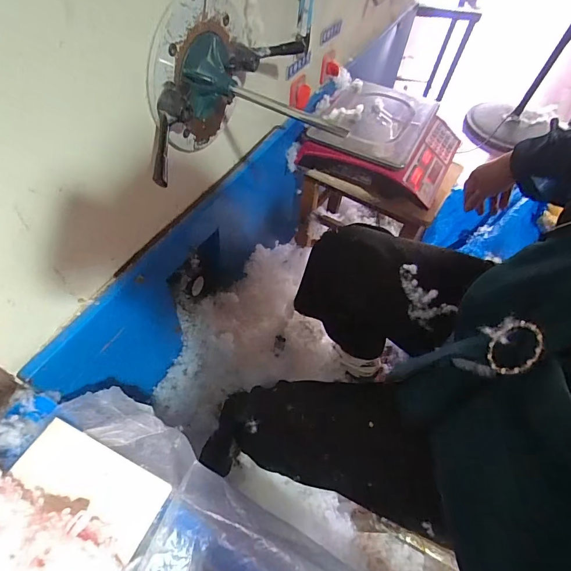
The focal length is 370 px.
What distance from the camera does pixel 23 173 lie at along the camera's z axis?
1.186ft

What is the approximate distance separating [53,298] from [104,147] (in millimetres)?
201

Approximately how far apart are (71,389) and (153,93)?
427 millimetres

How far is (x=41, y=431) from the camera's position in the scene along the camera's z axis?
454 millimetres

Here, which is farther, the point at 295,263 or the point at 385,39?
the point at 385,39

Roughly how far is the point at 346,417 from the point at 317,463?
68 millimetres

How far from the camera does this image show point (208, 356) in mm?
813

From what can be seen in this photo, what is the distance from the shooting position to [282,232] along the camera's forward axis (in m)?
1.174

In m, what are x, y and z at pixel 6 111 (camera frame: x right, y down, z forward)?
(-0.245, -0.152, 0.322)

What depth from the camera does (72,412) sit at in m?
0.477

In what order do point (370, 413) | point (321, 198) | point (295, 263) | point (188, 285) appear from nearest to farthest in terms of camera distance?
point (370, 413) → point (188, 285) → point (295, 263) → point (321, 198)

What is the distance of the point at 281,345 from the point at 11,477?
0.494 metres

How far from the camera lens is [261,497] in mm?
779

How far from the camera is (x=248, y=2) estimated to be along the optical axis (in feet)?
1.728

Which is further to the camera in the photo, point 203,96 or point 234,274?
point 234,274

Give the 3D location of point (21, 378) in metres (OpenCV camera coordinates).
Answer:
(-0.330, 0.116, 0.460)

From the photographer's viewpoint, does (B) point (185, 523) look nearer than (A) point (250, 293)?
Yes

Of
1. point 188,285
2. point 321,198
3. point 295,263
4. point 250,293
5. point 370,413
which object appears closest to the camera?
point 370,413

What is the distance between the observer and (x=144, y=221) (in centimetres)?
56.4

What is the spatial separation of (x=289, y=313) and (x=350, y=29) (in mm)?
822

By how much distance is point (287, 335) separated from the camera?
83.3 cm

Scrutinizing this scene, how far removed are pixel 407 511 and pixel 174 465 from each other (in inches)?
11.60

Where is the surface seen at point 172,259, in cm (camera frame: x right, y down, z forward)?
(-19.6, -4.5, 63.9)
